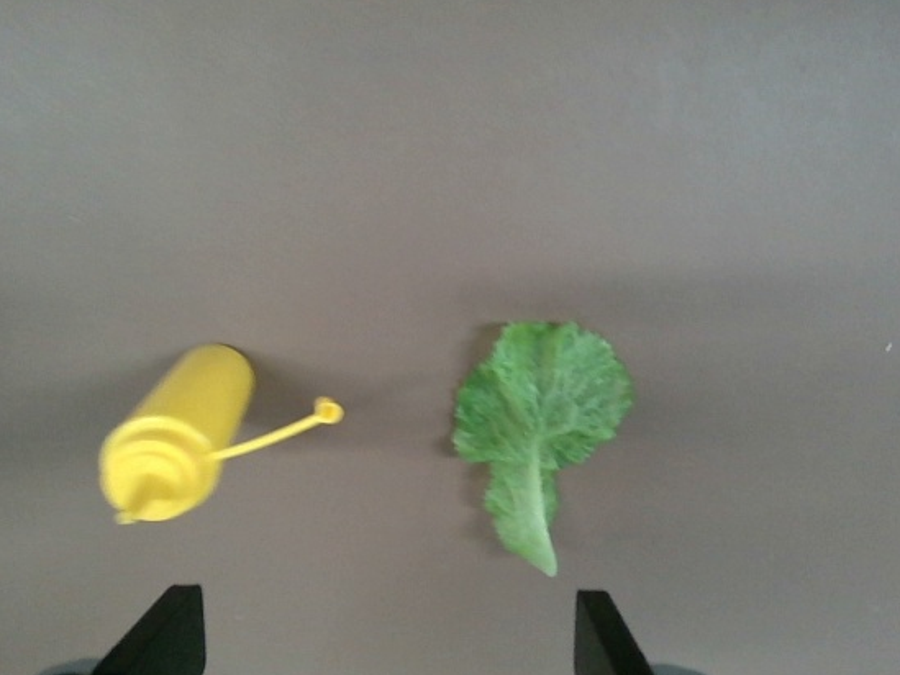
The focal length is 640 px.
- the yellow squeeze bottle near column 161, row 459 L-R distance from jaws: Left: 10.3 cm.
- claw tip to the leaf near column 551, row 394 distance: 27.0 cm.
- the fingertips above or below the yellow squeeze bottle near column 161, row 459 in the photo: Below.
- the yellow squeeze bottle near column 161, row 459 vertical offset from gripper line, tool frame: Up: 1.2 cm.
